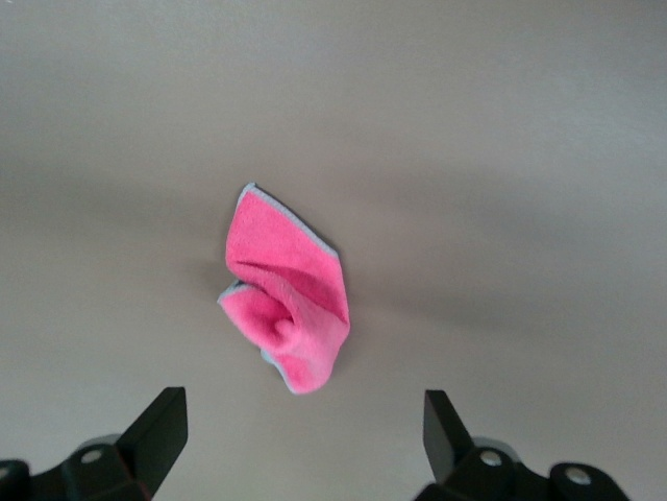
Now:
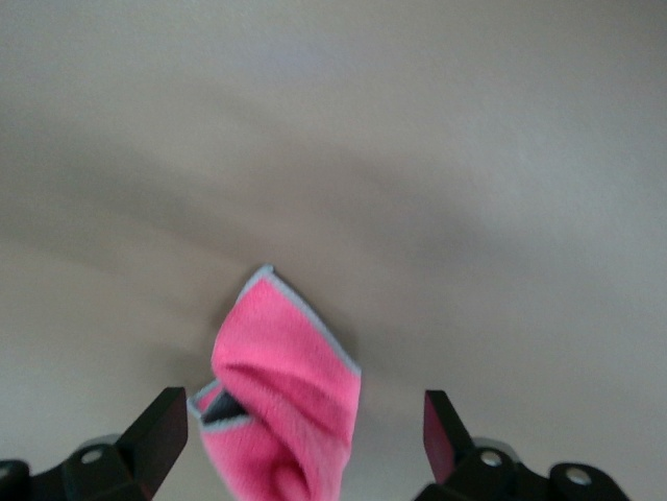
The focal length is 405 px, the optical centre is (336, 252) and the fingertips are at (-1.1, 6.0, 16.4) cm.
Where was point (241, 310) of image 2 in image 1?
[238, 218]
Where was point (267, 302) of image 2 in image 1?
[254, 208]
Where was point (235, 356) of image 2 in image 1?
[241, 254]
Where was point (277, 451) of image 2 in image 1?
[274, 306]
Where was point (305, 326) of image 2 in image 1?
[287, 223]
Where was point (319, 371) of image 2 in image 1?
[306, 259]
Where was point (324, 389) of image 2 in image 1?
[314, 275]
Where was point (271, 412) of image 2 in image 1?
[267, 282]
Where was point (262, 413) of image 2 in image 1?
[261, 284]
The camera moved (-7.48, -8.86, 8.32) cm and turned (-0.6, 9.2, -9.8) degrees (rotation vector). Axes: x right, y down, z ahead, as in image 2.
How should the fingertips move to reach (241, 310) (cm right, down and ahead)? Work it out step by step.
In image 1: (238, 218)
Lens distortion: small
Corrected for the turn = (238, 218) rotated by (0.6, -9.2, 9.8) degrees = (174, 189)
Shift in y = 189 - 310 = -121 px
Pixels from centre = 189 - 252 = -63 px
Depth = (focal length * move down - pixels from centre * move ahead) / shift = (405 * (-8.86) - (-63) * 8.32) / (-121) = (-3588.3 - (-524.16)) / (-121) = -3064.14 / (-121) = 25.3 cm
Right of the camera = (x - centre x) * depth / focal length = (241 - 336) * 25.3 / 405 = -5.9 cm
Down from the camera = (y - centre y) * depth / focal length = (310 - 252) * 25.3 / 405 = 3.6 cm
Offset = (right, down, depth) - fingertips = (-5.9, 3.6, 25.3) - (-1.1, 6.0, 16.4) = (-4.8, -2.4, 8.9) cm
Would the fingertips close on that exact spot? no
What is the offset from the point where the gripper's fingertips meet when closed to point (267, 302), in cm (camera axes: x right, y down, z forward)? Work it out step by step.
In image 1: (254, 208)
Lens distortion: small
Corrected for the turn = (254, 208) rotated by (0.6, -9.2, 9.8) degrees = (193, 182)
Shift in y = 182 - 302 = -120 px
Pixels from centre = 182 - 252 = -70 px
Depth = (focal length * move down - pixels from centre * move ahead) / shift = (405 * (-8.86) - (-70) * 8.32) / (-120) = (-3588.3 - (-582.4)) / (-120) = -3005.9 / (-120) = 25.0 cm
Right of the camera = (x - centre x) * depth / focal length = (267 - 336) * 25.0 / 405 = -4.3 cm
Down from the camera = (y - centre y) * depth / focal length = (302 - 252) * 25.0 / 405 = 3.1 cm
Offset = (right, down, depth) - fingertips = (-4.3, 3.1, 25.0) - (-1.1, 6.0, 16.4) = (-3.2, -2.9, 8.6) cm
Would the fingertips close on that exact spot? no
